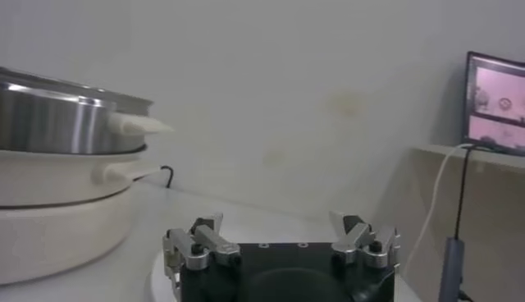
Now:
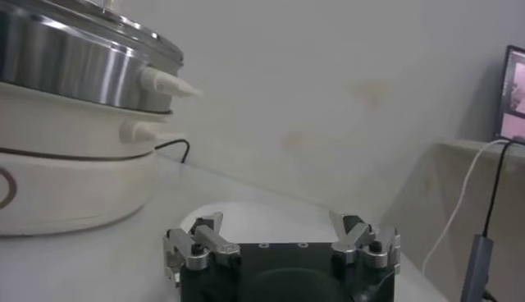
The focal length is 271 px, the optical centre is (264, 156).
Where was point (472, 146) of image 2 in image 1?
[440, 151]
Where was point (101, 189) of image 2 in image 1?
[78, 231]
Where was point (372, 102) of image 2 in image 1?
[347, 114]
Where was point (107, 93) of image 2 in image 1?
[78, 143]
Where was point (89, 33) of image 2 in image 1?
[55, 91]
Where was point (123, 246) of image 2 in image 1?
[103, 283]
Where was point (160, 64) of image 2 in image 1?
[128, 108]
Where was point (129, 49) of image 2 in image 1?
[96, 100]
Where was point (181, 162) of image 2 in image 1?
[167, 187]
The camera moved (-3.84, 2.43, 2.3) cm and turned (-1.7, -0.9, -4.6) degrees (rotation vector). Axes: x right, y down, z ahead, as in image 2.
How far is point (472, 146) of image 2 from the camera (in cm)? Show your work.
In image 1: (440, 151)
Lens distortion: small
With the camera's turn undone = (440, 151) rotated by (1.7, 0.9, 4.6) degrees = (446, 157)
Parallax in x = 446 - 472 = -26 px
Pixels from centre = 446 - 264 = 182 px
Depth = (focal length × move right - pixels from centre × move ahead) / parallax = (271 × (-3.84) - 182 × 2.3) / (-26) = (-1040.64 - 418.6) / (-26) = -1459.24 / (-26) = 56.1 cm
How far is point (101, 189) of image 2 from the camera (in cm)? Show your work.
In image 1: (78, 231)
Lens distortion: small
With the camera's turn undone = (78, 231) rotated by (1.7, 0.9, 4.6) degrees = (80, 207)
Parallax in x = 80 - 101 = -21 px
Pixels from centre = 80 - 264 = -184 px
Depth = (focal length × move right - pixels from centre × move ahead) / parallax = (271 × (-3.84) - (-184) × 2.3) / (-21) = (-1040.64 - (-423.2)) / (-21) = -617.44 / (-21) = 29.4 cm
